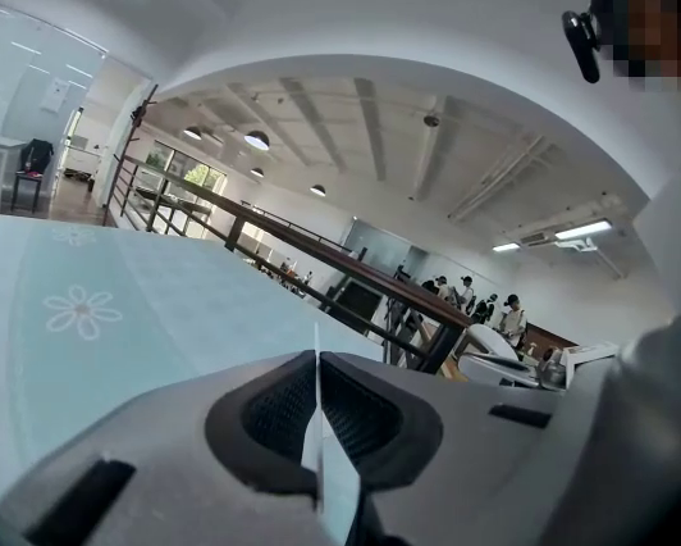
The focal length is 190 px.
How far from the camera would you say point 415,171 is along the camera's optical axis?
4663 mm

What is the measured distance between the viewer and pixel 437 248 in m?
6.036

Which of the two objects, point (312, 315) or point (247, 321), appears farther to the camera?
point (312, 315)

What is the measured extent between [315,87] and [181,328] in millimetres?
4493

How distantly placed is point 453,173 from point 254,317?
16.595 ft

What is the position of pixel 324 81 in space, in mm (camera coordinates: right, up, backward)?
(-178, 3485, -2588)

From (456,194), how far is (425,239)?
5.799 ft

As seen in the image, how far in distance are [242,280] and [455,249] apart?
673.1 centimetres

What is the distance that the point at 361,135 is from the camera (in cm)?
410.1

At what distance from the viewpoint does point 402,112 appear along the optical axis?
290.1 cm

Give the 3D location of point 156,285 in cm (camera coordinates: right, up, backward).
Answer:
(-45.9, -4.0, -36.4)

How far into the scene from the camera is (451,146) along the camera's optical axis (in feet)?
10.232

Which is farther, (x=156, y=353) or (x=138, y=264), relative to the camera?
(x=138, y=264)

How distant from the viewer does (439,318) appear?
79.0 centimetres

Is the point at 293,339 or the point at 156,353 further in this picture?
the point at 293,339

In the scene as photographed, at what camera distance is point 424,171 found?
4174 mm

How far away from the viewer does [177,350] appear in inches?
10.32

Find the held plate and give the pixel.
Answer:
[338,479]
